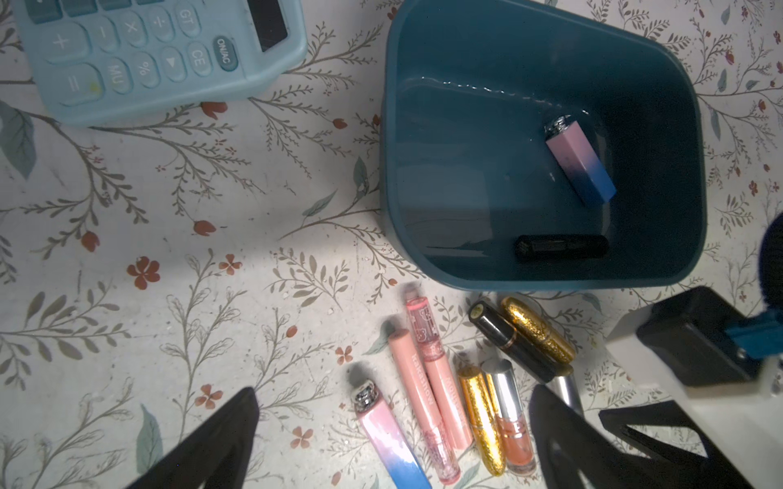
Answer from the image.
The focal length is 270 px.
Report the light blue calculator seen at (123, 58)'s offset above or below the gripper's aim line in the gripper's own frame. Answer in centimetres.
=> It's 10.6 cm up.
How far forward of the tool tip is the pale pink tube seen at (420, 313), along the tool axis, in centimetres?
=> 8.9 cm in the pointing direction.
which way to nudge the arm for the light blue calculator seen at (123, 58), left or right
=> Left, as far as I can tell.
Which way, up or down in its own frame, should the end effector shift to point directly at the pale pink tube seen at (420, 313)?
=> Move down.
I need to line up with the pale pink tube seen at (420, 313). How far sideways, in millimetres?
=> Something like 20 mm to the right.
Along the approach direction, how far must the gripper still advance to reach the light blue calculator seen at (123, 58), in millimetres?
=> It's 114 mm.
